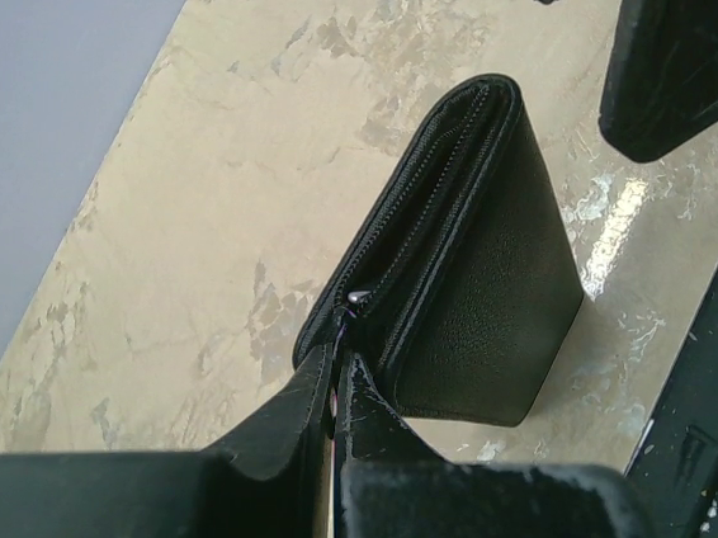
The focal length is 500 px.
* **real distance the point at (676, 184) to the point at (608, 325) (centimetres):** 9.9
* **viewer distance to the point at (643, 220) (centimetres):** 31.1
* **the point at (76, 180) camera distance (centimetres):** 67.3
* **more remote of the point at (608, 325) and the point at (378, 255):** point at (608, 325)
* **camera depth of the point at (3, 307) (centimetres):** 65.7
